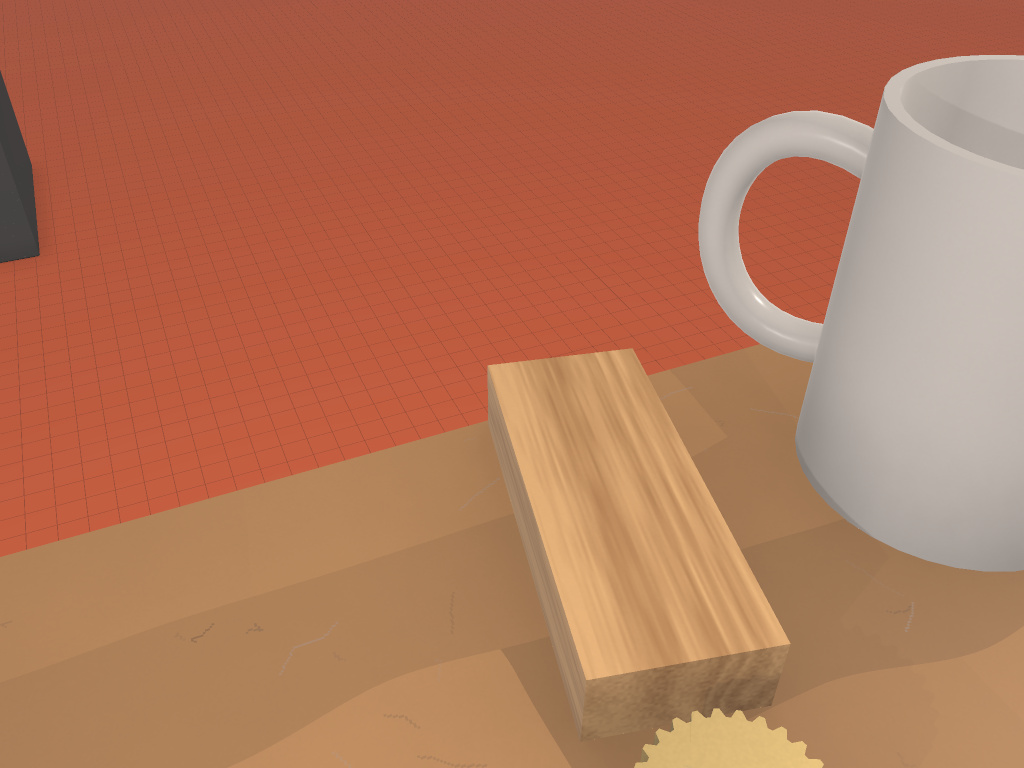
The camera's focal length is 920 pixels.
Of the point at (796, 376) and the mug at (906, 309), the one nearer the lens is the mug at (906, 309).
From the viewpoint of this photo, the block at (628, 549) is 18 cm away.
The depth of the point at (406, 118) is 275 cm.
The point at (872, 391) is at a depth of 19 cm.
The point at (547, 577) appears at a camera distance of 18 cm.
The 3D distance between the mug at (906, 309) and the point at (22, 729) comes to 18 cm.
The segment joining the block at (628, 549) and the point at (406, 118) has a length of 273 cm.
